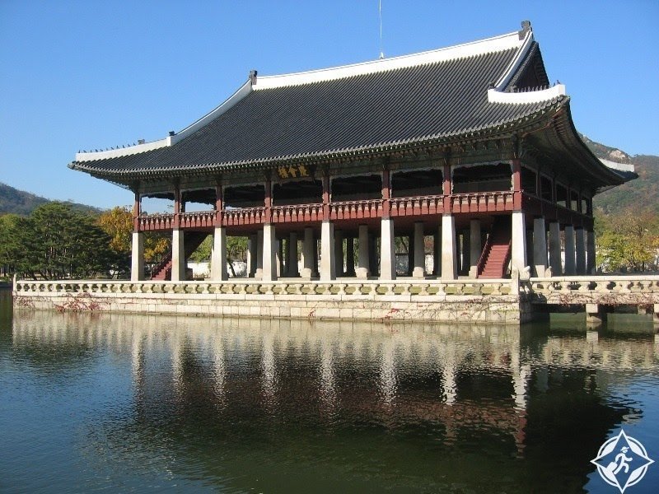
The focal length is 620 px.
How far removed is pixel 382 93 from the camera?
44.0m

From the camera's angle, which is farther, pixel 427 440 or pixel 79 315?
pixel 79 315

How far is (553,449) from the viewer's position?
11234mm

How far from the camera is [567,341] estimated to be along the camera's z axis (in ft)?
78.3

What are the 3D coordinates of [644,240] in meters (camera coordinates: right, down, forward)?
(35.28, -0.78, 69.38)

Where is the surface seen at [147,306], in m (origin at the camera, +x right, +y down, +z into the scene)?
(-11.32, 3.70, 38.44)

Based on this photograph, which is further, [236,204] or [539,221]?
[236,204]

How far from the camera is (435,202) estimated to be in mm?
35750

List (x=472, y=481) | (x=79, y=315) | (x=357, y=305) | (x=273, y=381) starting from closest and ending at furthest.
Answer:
(x=472, y=481)
(x=273, y=381)
(x=357, y=305)
(x=79, y=315)

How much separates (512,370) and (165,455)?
1070 cm

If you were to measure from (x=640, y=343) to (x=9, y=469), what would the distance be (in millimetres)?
21158

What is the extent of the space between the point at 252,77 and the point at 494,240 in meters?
28.2

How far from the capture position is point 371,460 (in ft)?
35.5

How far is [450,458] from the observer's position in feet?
35.7

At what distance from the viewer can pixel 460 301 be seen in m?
29.4

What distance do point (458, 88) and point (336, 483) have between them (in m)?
33.8

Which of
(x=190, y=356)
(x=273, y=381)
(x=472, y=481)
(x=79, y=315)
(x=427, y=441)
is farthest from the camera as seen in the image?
(x=79, y=315)

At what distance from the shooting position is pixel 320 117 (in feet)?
142

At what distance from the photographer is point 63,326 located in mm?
32094

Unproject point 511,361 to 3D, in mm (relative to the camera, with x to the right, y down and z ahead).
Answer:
(5728, 3582, 19453)

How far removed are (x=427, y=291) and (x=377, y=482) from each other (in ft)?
68.6

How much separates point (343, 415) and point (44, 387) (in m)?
8.67

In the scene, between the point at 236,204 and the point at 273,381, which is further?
the point at 236,204
